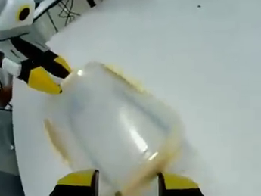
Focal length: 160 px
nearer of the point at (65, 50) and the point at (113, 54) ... the point at (113, 54)
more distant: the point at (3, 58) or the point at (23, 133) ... the point at (23, 133)
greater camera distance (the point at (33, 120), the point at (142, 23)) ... the point at (142, 23)
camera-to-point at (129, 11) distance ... 467 mm
